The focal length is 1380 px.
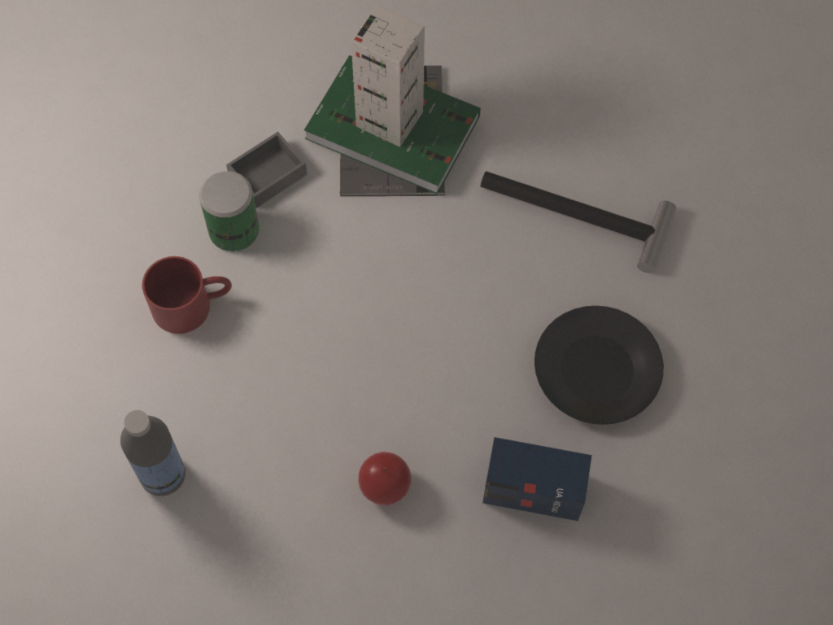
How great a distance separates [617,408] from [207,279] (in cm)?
59.0

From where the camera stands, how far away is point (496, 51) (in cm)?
215.9

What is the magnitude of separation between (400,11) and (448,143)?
279 millimetres

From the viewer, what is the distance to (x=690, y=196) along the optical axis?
205.0 cm

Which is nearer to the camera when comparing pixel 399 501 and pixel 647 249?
pixel 399 501

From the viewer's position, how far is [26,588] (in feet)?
5.881

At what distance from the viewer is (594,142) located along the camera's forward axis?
209.0 centimetres

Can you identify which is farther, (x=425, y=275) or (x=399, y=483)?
(x=425, y=275)

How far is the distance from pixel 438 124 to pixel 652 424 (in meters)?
0.547

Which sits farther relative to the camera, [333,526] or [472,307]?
[472,307]

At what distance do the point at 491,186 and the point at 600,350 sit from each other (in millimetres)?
296

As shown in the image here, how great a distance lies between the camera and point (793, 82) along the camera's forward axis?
2.138 meters

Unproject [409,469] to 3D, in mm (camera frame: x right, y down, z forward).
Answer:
(-9, 207, 1826)

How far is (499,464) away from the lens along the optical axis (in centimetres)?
178.5

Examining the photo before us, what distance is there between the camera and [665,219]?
2.003 metres

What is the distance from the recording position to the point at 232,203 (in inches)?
75.33

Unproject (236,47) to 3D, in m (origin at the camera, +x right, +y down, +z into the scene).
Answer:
(-0.282, -0.414, 2.160)

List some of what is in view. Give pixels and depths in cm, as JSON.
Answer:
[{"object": "bottle", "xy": [152, 453], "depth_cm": 171.7}, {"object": "hammer", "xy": [594, 216], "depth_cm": 200.8}]
